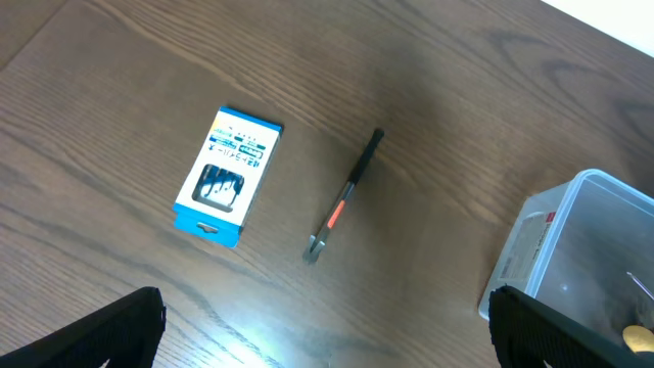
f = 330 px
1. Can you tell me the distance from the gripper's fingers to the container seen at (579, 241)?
44.7 cm.
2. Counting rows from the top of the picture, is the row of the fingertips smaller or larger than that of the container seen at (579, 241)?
Larger.
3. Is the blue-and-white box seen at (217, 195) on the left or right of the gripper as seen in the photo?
Left.
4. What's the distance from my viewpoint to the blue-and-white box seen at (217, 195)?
37.7 cm.
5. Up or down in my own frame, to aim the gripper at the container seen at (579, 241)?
Down.
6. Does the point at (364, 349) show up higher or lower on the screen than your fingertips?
Lower.
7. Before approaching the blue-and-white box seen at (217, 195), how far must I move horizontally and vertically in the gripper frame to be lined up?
12.6 cm left and 10.5 cm down.
